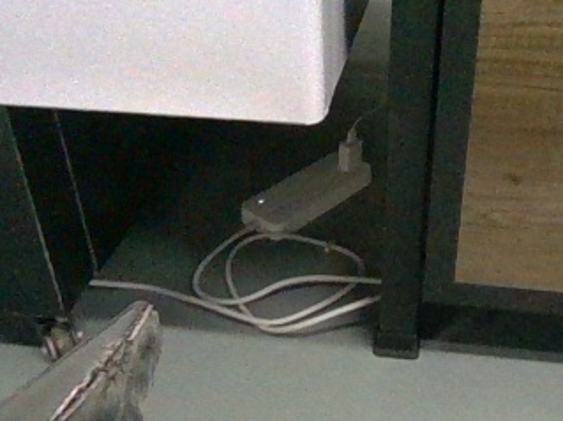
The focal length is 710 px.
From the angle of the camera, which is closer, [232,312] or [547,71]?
[547,71]

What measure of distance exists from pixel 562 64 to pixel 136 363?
0.55 metres

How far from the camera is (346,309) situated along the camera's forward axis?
84.8 cm

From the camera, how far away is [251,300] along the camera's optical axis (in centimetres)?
89.1

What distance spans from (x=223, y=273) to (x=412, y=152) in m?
0.37

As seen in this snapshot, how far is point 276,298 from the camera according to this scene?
89.0 cm

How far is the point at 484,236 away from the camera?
0.68 metres

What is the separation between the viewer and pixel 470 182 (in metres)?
0.64

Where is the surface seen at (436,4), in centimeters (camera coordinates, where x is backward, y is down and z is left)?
(-56.0, -16.9, -12.7)

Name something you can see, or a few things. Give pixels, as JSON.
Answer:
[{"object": "coiled white cable", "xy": [281, 291]}, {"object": "power strip", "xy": [309, 192]}]

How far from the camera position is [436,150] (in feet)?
2.07

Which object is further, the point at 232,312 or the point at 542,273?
the point at 232,312

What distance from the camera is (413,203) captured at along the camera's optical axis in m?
0.68

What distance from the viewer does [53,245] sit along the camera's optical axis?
80.0cm

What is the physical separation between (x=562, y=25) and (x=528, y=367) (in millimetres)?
401

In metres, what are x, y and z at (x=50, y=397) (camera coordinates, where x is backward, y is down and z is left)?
(-0.081, 0.020, 0.025)

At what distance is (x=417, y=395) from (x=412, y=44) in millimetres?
385
